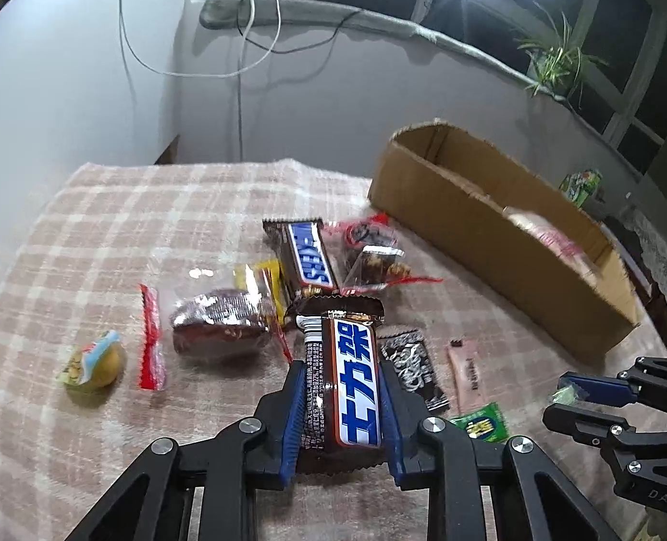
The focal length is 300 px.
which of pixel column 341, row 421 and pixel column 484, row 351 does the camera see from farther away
pixel column 484, row 351
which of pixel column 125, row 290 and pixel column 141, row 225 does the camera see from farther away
pixel column 141, row 225
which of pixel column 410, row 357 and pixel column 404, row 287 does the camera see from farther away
pixel column 404, row 287
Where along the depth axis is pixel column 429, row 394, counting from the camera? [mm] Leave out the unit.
139
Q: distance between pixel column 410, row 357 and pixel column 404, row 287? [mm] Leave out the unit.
58
